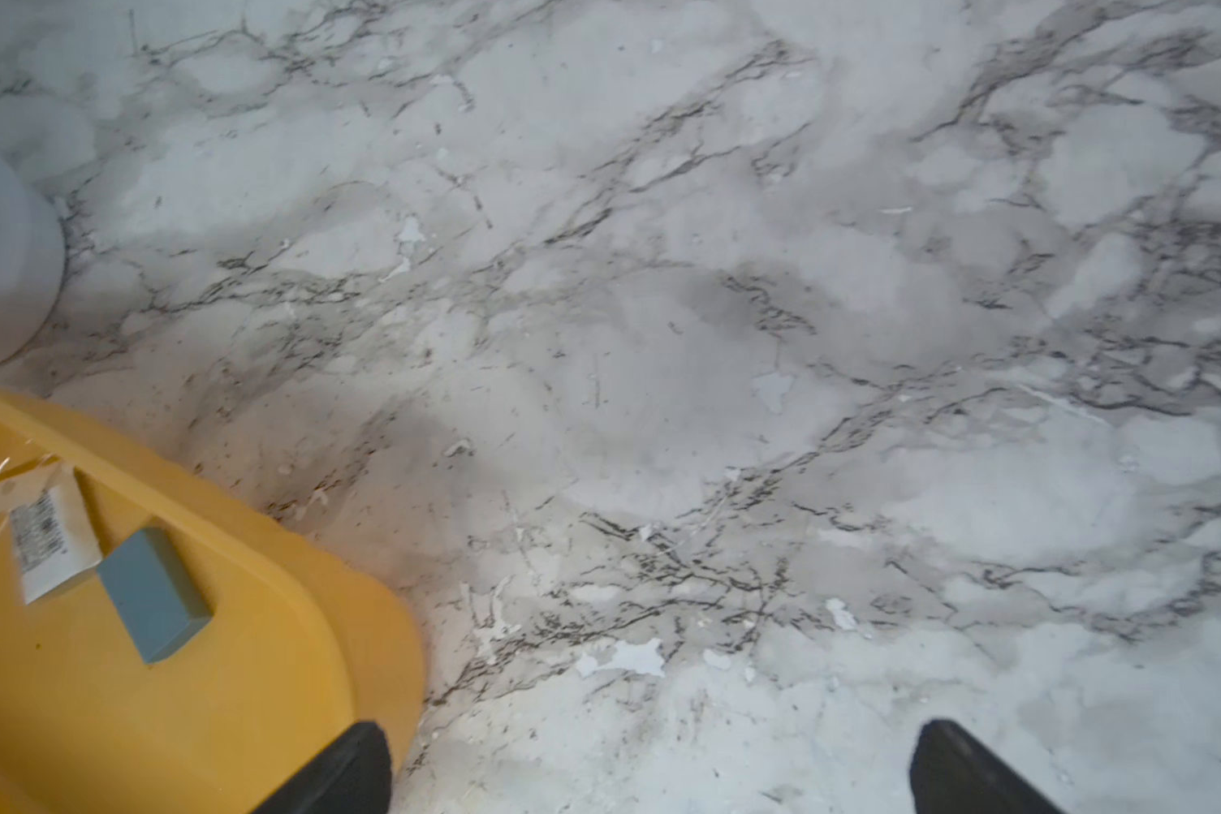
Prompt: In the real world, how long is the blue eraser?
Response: about 0.048 meters

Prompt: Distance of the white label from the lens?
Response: about 0.222 meters

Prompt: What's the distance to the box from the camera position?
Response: about 0.218 meters

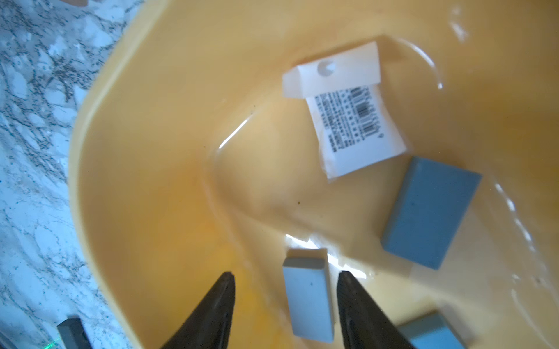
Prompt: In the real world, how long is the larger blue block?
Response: about 0.043 meters

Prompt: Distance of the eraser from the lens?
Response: about 0.111 meters

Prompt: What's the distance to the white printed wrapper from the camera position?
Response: about 0.087 meters

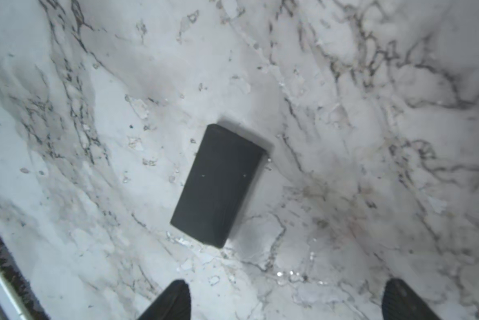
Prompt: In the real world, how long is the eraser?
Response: about 0.045 meters

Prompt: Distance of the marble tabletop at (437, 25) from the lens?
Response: about 0.102 meters

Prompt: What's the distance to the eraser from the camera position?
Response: about 0.112 meters

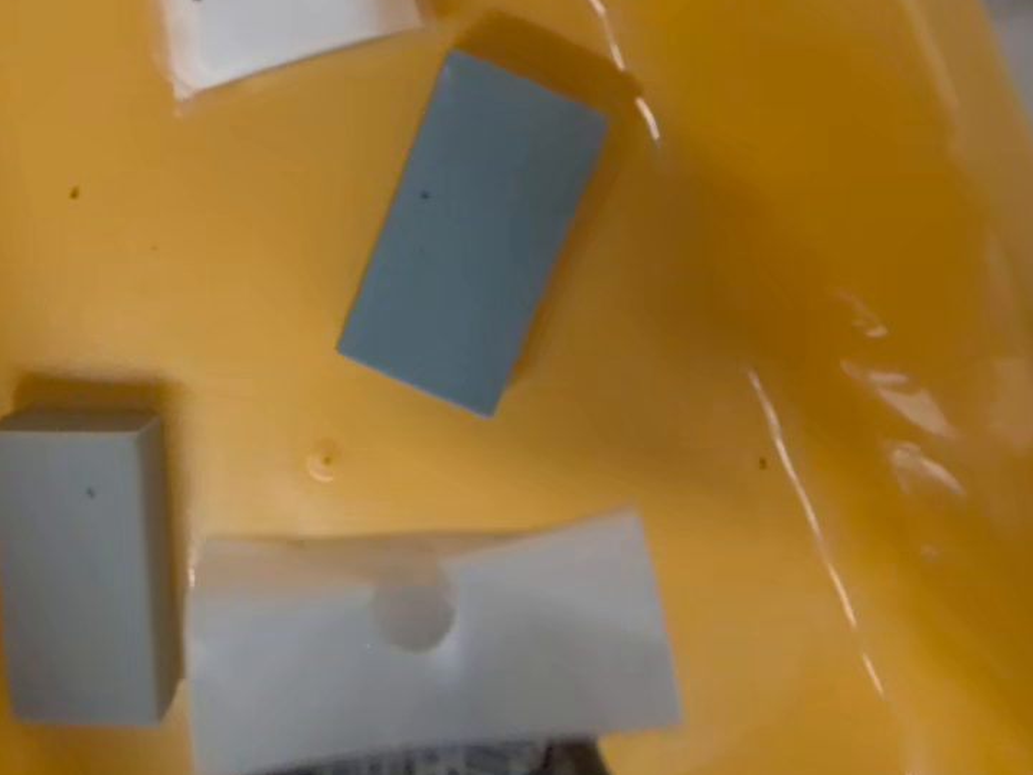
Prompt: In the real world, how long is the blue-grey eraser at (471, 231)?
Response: about 0.044 meters

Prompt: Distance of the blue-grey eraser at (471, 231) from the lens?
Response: about 0.138 meters

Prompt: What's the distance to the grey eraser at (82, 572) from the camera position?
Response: about 0.150 meters

